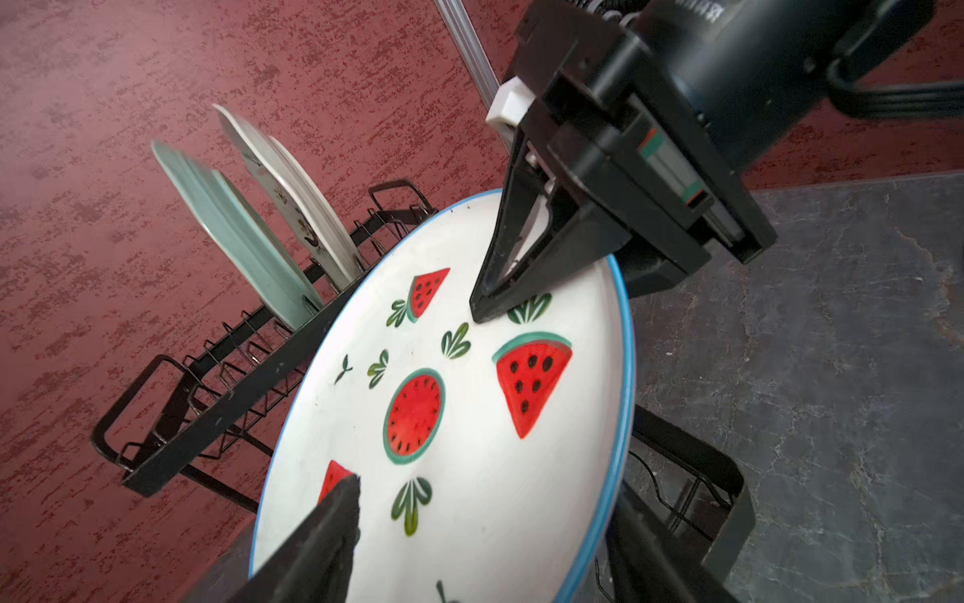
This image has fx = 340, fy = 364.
**Question:** The watermelon-print white round plate at (477, 421) — depth? Report lengths in cm. Just the number.
**Answer:** 13.3

